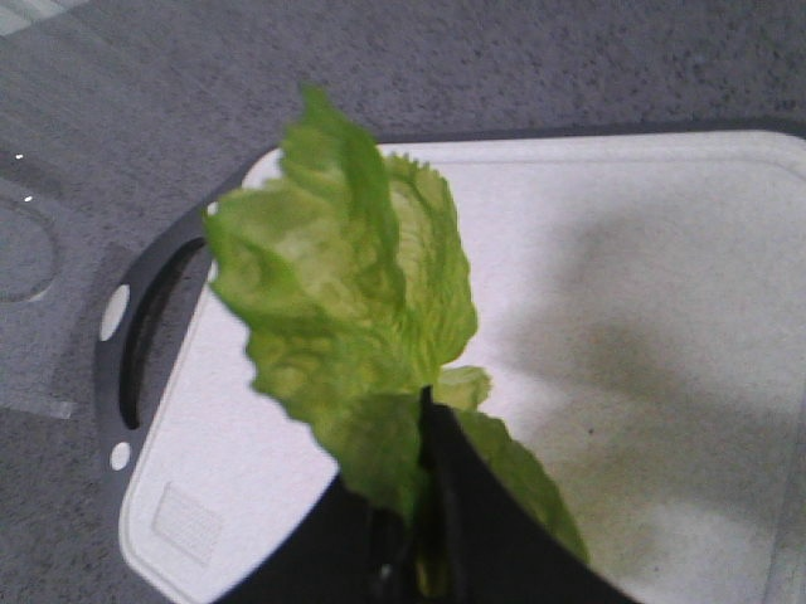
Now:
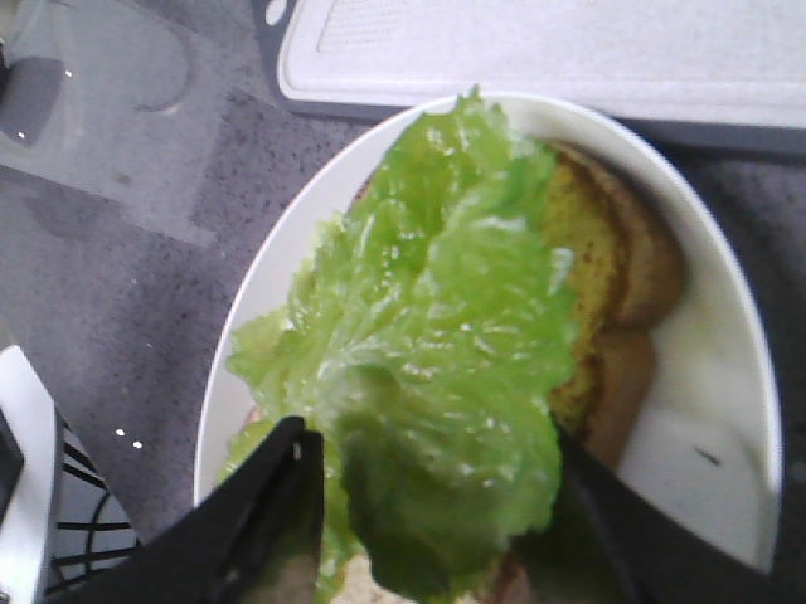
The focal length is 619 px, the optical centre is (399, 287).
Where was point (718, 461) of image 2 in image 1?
out of view
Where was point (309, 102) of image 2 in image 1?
[143, 577]
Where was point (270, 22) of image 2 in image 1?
[114, 465]
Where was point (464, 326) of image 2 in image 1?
out of view
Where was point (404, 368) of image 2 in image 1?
out of view
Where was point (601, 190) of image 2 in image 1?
out of view
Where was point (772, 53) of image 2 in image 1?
out of view
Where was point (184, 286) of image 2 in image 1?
out of view
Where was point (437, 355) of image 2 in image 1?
out of view
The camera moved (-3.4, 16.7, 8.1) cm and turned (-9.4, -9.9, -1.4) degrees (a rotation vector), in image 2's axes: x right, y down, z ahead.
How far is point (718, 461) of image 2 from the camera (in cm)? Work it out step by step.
Same point in image 1: out of view, so can't triangulate
Depth by eye: about 12.0 cm
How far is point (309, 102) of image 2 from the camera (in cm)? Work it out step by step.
Same point in image 1: (143, 577)
Lens distortion: small
Corrected for the turn = (143, 577) rotated by (9.4, 9.9, 1.4) degrees = (267, 445)
Disparity in y = 445 - 102 = 343 px
Pixels from centre = 445 - 287 = 158 px
Depth = (focal length * move down - pixels from centre * move ahead) / disparity = (619 * 16.7 - 158 * 8.1) / 343 = (10337.3 - 1279.8) / 343 = 9057.5 / 343 = 26.4 cm
